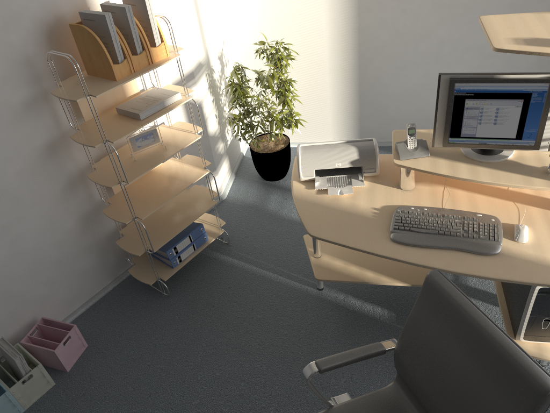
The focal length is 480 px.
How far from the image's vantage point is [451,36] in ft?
11.6

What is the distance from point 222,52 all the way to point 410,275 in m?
2.29

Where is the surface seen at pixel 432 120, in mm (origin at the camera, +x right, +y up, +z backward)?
(1310, 712, -3958)

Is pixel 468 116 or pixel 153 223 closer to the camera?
pixel 468 116

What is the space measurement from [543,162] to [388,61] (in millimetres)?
1800

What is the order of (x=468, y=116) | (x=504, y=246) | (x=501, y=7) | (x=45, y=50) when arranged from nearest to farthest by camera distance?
(x=504, y=246) → (x=468, y=116) → (x=45, y=50) → (x=501, y=7)

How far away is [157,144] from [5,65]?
87cm

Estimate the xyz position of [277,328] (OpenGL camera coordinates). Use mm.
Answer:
(17, -703, -2752)

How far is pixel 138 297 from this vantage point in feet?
10.1

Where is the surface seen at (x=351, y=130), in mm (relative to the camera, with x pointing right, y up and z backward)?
(663, 663, -4154)

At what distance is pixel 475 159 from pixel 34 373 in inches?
98.2

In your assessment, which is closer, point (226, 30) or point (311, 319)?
point (311, 319)

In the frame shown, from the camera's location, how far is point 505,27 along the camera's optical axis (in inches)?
79.7

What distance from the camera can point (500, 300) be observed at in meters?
2.55

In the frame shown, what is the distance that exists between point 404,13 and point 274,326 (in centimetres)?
242

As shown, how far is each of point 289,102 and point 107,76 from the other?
5.02ft

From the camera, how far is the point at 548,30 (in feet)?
6.37

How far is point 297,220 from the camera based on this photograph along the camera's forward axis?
350 centimetres

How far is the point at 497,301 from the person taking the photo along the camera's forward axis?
272cm

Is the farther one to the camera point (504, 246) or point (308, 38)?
point (308, 38)

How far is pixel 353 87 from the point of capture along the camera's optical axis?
154 inches

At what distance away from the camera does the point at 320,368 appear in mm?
1622

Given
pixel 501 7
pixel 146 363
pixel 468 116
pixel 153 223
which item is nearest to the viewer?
pixel 468 116
